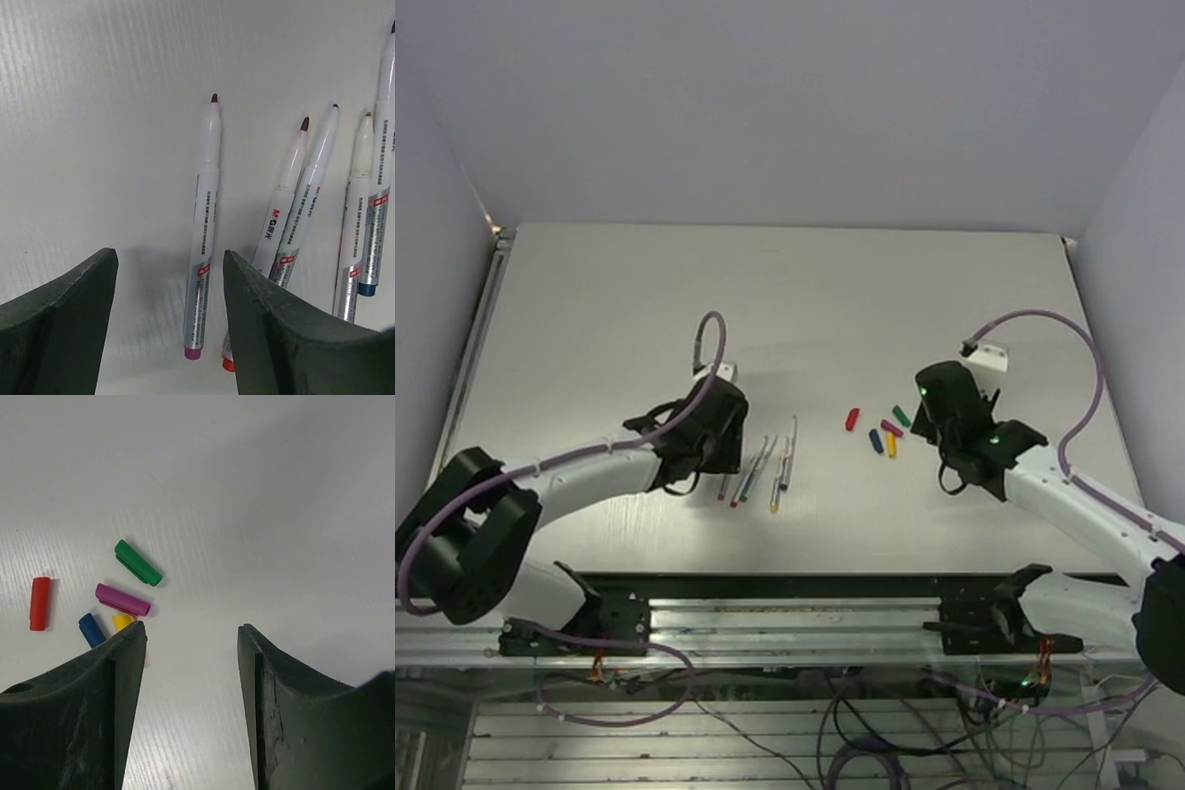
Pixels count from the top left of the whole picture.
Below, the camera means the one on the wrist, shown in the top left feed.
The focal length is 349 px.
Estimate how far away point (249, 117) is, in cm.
16.2
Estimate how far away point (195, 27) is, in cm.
15.2
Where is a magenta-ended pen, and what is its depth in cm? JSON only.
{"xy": [201, 231], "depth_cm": 17.1}
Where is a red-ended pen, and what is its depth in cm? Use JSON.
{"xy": [283, 208], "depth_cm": 17.1}
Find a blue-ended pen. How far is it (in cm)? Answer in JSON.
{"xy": [379, 160], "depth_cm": 16.9}
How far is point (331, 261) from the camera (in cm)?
18.3
